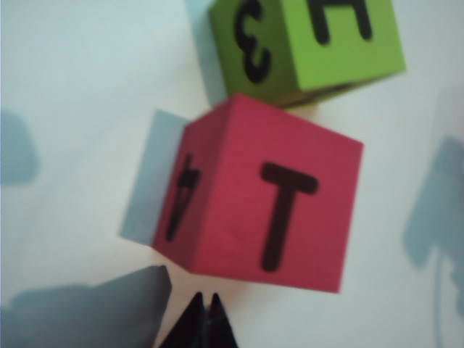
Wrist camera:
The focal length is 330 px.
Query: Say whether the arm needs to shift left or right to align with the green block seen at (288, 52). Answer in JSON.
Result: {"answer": "right"}
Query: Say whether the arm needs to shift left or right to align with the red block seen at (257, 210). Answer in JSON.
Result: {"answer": "right"}
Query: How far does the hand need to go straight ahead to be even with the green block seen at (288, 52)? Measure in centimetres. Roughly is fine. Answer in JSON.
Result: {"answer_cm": 5}
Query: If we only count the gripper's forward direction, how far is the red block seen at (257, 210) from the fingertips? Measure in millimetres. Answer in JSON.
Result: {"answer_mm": 11}
